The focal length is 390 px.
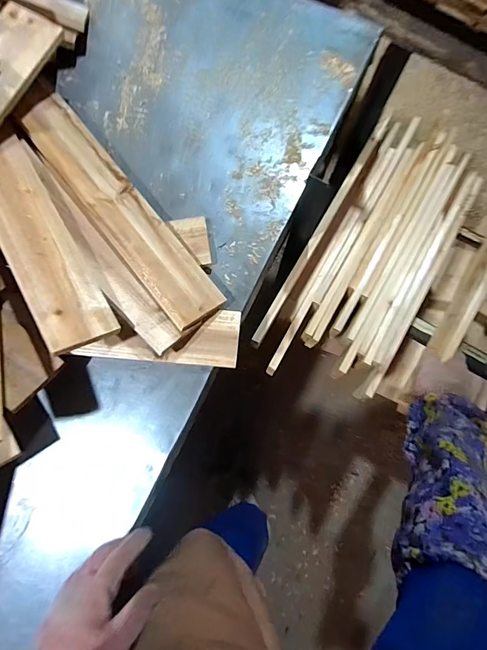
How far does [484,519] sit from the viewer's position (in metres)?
0.359

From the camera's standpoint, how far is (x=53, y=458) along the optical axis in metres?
0.549

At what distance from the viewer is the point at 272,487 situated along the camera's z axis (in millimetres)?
1186

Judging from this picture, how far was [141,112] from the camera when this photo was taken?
0.629 metres

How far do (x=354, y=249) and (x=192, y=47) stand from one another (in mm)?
468

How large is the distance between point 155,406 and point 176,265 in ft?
0.652

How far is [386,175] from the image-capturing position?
775 mm

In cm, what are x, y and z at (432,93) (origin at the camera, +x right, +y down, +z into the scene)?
(71.8, -87.7, 136.8)

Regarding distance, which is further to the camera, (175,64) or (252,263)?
(175,64)

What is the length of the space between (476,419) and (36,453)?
1.972 ft

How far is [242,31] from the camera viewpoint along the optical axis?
2.134ft

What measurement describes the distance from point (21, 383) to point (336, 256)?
1.853 feet

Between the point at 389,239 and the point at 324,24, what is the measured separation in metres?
0.405

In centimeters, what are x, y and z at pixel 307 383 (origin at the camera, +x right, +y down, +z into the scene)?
(20.5, 18.2, 122.9)

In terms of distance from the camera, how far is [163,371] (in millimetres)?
559

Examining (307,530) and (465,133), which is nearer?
(307,530)

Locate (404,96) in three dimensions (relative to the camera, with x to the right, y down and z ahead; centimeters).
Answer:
(61.1, -86.7, 137.7)

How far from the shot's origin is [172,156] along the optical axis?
62.1 centimetres

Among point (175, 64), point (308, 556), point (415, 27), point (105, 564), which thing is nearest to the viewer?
point (105, 564)

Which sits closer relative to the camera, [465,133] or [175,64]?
[175,64]

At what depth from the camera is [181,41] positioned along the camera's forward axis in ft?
2.120

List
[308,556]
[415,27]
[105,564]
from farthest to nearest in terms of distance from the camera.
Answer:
[415,27]
[308,556]
[105,564]

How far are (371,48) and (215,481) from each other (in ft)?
3.800
